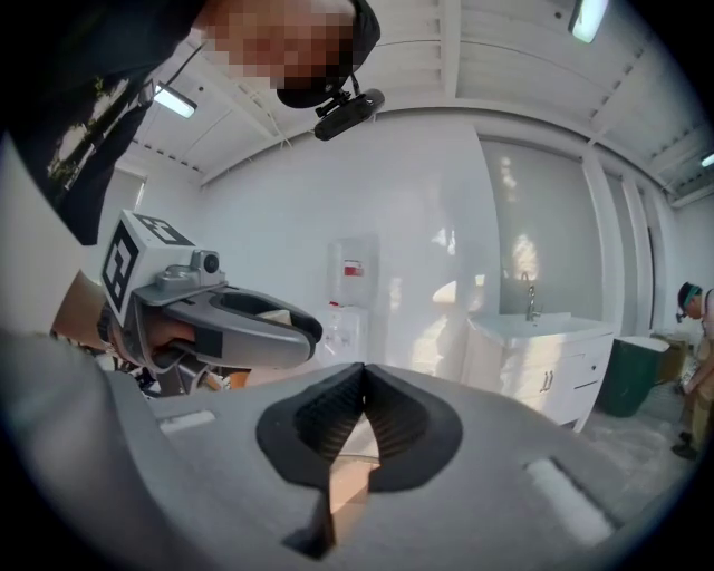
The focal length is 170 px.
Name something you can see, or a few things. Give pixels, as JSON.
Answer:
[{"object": "green bin", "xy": [632, 373]}, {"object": "white sink cabinet", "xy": [537, 346]}]

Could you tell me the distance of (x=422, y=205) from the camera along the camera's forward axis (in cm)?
129.4

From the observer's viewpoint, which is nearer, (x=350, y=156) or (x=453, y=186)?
(x=453, y=186)

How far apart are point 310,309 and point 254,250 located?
102.5cm

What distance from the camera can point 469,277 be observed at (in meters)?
1.19

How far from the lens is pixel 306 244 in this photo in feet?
5.12

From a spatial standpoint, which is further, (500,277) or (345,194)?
(345,194)

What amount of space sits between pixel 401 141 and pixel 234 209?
90.05 inches

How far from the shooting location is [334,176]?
1.52 meters

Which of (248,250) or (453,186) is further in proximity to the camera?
(248,250)

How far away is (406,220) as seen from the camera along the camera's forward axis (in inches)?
52.22

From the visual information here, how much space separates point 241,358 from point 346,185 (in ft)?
5.55

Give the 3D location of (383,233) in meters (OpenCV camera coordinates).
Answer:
(0.178, -0.393, 1.373)

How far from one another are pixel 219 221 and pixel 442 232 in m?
2.98

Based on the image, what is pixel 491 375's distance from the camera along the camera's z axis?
2.415 feet

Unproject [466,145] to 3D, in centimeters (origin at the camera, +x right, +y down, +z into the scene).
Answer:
(100.2, -129.0, 118.1)

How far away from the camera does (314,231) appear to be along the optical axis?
1.54 m

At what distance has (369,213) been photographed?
1.41 m
